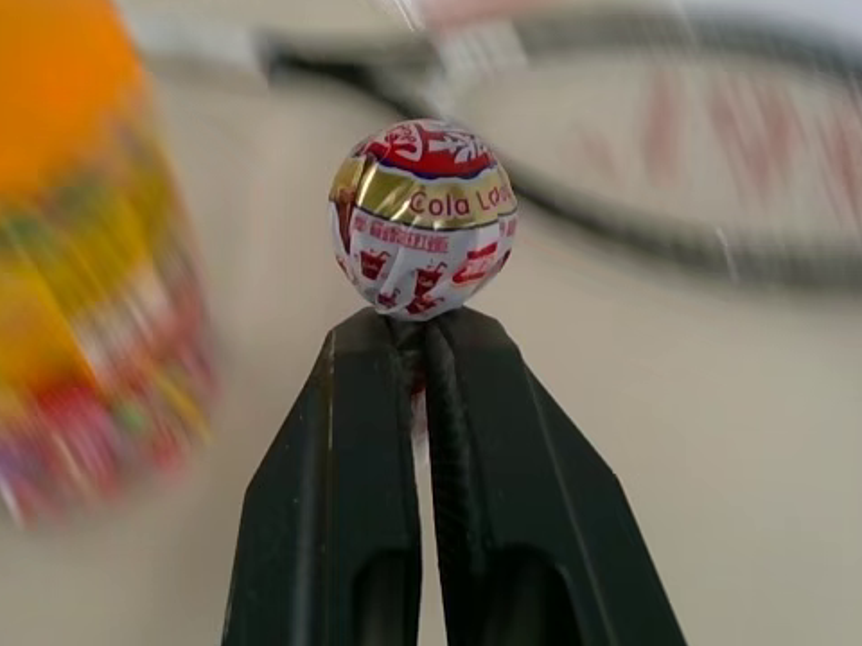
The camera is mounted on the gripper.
Q1. Give me the range from the camera to the pinkish-silver lollipop located at 422,218. Roughly is fine. Tell me briefly.
A1. About 8 centimetres from the camera.

Q2. how wide is the pinkish-silver lollipop located at 422,218, more than 6 centimetres? Yes or no?
A2. No

